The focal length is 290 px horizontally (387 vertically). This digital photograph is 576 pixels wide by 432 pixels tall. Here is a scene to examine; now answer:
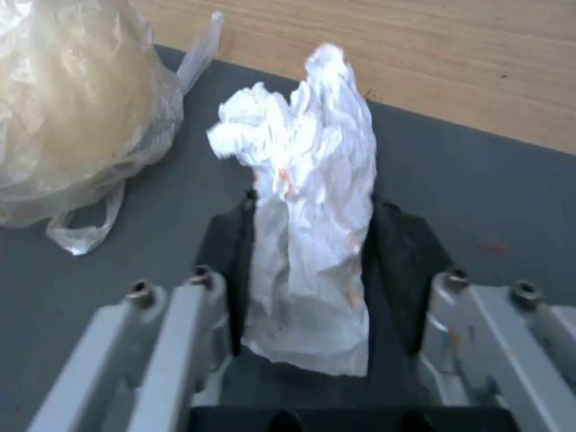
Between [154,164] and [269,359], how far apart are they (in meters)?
0.092

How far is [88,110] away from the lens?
112 millimetres

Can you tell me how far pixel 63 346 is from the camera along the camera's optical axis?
10.6 cm

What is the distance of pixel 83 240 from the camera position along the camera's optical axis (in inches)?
4.79

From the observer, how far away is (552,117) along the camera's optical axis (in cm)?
18.3

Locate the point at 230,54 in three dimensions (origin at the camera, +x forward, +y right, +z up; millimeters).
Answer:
(198, -39, 82)

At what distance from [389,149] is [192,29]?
0.504ft

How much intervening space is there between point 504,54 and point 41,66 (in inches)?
10.89

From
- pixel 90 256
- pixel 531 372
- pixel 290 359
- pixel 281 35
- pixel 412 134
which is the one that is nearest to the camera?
pixel 531 372

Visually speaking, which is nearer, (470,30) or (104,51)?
(104,51)

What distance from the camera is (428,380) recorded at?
8.7cm

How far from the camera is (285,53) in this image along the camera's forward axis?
20.1cm

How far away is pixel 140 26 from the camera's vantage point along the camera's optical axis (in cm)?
14.2

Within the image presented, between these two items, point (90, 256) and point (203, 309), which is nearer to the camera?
point (203, 309)

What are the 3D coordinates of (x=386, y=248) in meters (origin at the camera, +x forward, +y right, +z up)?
(0.107, 0.035, -0.009)

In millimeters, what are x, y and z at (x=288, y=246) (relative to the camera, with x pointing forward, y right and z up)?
(107, 0, -8)

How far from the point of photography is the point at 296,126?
0.384 feet

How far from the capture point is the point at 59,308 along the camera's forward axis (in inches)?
4.40

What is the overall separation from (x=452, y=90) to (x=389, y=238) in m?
0.131

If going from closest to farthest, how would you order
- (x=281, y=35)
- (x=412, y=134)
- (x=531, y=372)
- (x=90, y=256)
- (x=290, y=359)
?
(x=531, y=372), (x=290, y=359), (x=90, y=256), (x=412, y=134), (x=281, y=35)

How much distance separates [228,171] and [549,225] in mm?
156

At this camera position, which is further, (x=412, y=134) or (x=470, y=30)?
(x=470, y=30)

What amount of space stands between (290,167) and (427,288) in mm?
56
